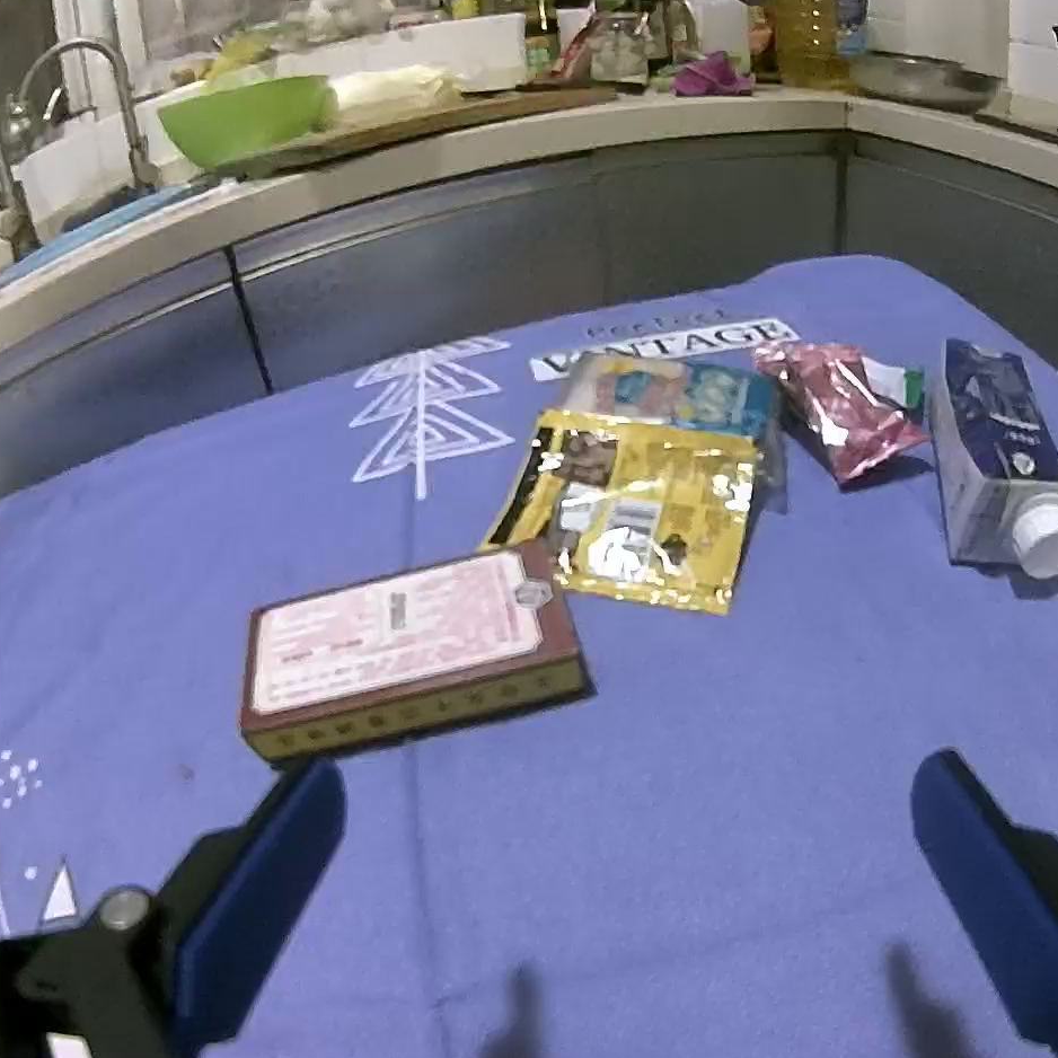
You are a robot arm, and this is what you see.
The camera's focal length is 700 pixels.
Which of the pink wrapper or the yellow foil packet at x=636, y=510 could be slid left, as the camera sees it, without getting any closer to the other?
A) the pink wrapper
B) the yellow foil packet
B) the yellow foil packet

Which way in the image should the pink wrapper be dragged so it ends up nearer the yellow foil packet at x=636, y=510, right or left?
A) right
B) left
B) left

